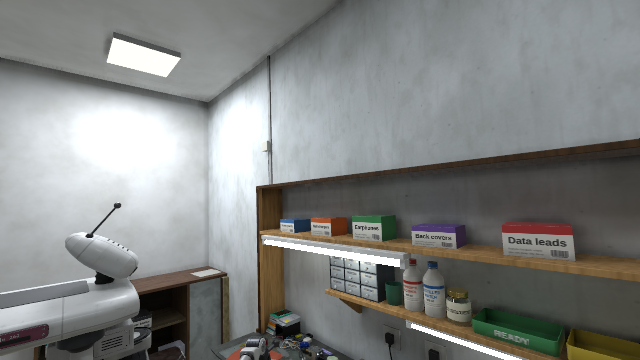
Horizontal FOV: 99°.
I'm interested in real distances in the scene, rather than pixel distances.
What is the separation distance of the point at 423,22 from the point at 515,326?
115.0 centimetres

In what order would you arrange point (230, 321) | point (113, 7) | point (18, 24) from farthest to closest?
1. point (230, 321)
2. point (18, 24)
3. point (113, 7)

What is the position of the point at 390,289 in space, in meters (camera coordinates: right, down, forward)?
(0.272, 0.423, 1.057)

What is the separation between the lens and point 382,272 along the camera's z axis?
1118 millimetres

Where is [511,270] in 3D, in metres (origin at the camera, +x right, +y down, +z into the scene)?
(0.617, 0.292, 0.883)

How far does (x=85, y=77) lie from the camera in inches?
86.80

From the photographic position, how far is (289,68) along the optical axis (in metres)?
1.813

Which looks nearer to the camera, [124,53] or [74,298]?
[74,298]

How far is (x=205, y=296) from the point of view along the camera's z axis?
7.501 ft

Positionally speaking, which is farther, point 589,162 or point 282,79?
point 282,79

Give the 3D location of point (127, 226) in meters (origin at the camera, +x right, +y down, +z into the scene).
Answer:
(-1.626, 0.393, 2.314)

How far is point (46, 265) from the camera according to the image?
1973mm

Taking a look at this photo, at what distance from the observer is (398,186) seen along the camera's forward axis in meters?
1.193

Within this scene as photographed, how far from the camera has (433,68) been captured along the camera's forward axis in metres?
1.091

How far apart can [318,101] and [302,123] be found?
0.588 ft

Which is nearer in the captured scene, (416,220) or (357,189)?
(416,220)

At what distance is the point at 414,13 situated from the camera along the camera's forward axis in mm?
1158

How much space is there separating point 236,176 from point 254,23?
1192mm

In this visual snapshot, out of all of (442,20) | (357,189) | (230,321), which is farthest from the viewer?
(230,321)

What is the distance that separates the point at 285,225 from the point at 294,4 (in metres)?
1.219

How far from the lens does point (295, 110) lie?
1.753 meters

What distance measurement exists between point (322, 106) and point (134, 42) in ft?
4.207

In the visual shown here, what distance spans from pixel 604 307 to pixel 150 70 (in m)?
2.710
